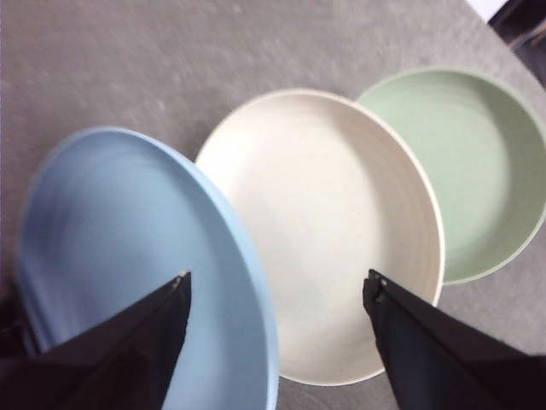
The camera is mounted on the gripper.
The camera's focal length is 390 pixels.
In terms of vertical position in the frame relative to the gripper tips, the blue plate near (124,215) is further up.
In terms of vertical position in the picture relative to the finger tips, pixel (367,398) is further down.
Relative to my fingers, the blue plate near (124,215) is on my left.
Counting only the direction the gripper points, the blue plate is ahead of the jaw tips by 4.0 inches.
